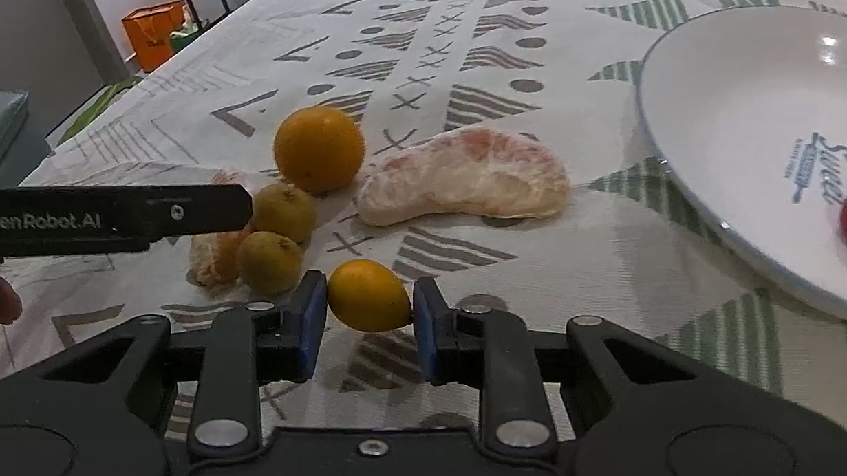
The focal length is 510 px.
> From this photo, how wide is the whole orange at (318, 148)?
4.3 cm
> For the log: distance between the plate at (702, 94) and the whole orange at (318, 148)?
18.0 cm
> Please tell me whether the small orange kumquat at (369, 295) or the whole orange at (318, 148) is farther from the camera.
the whole orange
